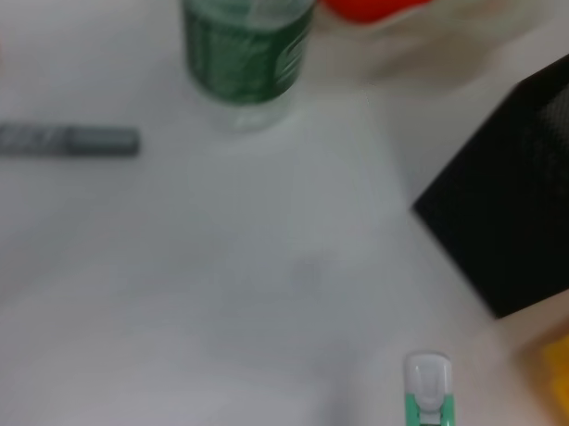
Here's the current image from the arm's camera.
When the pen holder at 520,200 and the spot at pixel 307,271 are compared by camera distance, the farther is the spot at pixel 307,271.
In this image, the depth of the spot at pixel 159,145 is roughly 29 cm.
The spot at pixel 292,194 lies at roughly 29 cm from the camera.
